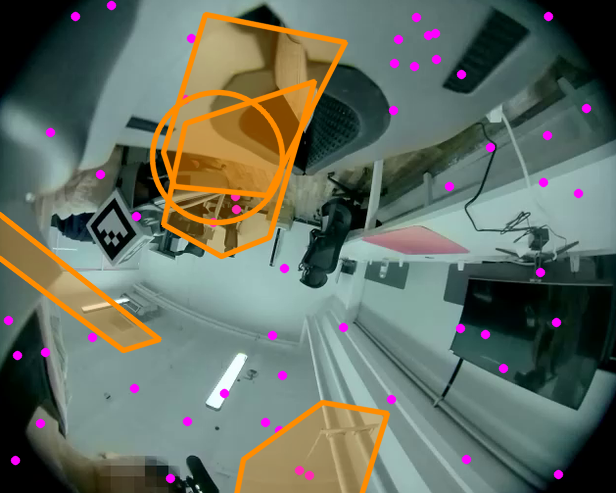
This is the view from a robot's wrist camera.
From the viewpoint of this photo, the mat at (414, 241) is 0.6 metres away.
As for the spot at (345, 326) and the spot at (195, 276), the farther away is the spot at (195, 276).
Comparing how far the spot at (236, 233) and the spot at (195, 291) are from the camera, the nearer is the spot at (236, 233).
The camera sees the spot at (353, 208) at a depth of 1.3 metres.
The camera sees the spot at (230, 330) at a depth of 2.8 metres.
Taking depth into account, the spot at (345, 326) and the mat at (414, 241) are 2.1 metres apart.
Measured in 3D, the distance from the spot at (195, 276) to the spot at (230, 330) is 1.6 metres.
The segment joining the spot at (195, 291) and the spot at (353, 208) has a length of 4.0 metres.
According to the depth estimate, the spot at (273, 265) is 3.1 metres from the camera.
